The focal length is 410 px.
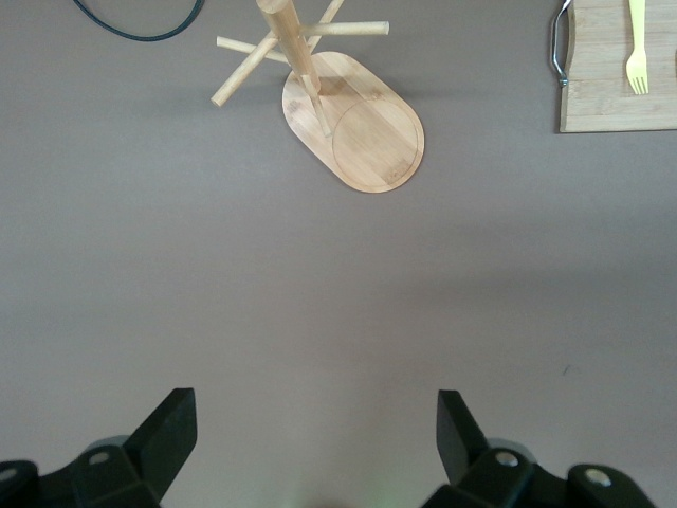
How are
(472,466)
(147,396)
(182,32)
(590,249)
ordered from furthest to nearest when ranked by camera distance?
(147,396) → (590,249) → (182,32) → (472,466)

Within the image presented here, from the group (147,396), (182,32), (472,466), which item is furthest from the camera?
(147,396)

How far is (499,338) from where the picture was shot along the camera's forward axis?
634 mm

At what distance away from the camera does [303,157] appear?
0.593m

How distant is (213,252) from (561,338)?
0.552 m

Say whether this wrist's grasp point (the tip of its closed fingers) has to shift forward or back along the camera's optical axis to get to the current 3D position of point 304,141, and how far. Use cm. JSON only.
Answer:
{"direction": "forward", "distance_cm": 41.5}

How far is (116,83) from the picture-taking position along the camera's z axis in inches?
22.85

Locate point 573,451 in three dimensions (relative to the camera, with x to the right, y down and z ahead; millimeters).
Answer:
(381, 316, 667)

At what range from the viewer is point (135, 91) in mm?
582

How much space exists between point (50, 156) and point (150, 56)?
21.1 centimetres

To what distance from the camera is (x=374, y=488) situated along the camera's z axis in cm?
68.8

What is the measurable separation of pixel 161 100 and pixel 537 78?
0.532 metres

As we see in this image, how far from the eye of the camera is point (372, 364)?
647mm

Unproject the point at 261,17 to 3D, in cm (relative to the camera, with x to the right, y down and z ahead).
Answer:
(-11.0, -33.2, 56.1)

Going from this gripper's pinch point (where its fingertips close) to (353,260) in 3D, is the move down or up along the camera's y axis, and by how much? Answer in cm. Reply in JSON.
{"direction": "up", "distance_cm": 5.9}

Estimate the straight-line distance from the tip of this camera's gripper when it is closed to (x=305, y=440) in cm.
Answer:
56.5

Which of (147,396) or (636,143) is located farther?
(147,396)

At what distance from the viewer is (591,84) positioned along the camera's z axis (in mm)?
550

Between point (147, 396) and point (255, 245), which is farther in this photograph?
point (147, 396)

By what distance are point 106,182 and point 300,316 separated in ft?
1.159

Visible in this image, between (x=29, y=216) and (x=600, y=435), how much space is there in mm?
963

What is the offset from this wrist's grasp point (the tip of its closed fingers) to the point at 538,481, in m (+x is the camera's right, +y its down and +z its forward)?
(0.059, -0.007, -0.063)

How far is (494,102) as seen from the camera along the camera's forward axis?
57.3cm

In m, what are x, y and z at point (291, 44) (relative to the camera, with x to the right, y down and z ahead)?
(-0.045, -0.189, 0.362)

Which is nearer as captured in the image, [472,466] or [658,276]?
[472,466]

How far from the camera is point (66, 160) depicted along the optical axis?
601mm

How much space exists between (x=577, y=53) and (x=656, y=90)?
12.0 centimetres
